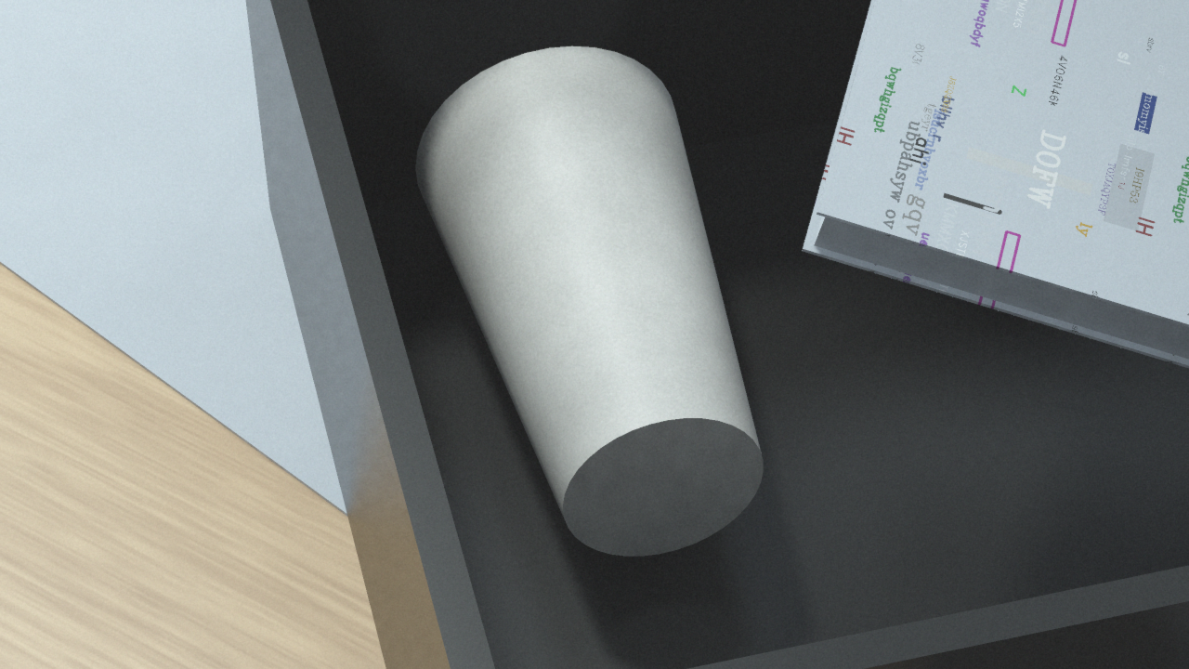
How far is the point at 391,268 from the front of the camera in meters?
0.789

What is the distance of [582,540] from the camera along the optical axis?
2.308 ft

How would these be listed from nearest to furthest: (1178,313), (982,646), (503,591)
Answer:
(982,646) → (1178,313) → (503,591)

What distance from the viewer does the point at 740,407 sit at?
27.39 inches

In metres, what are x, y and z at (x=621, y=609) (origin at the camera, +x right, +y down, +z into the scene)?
(0.006, 0.062, 0.716)

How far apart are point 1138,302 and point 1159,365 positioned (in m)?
0.131

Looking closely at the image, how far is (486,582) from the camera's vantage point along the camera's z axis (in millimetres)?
721

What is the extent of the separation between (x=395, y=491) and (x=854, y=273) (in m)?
0.215

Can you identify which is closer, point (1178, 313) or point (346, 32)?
point (1178, 313)

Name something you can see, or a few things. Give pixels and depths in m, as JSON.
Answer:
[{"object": "cup", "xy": [596, 293], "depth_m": 0.702}]

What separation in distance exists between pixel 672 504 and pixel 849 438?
6.6cm

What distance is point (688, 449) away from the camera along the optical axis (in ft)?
2.262

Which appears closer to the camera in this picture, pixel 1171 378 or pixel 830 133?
pixel 1171 378

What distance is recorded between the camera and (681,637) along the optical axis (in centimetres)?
71.0

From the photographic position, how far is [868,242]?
645 mm

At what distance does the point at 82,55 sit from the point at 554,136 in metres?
0.176

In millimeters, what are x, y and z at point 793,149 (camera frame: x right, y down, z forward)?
(52, -48, 817)

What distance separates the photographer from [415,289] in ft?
2.572
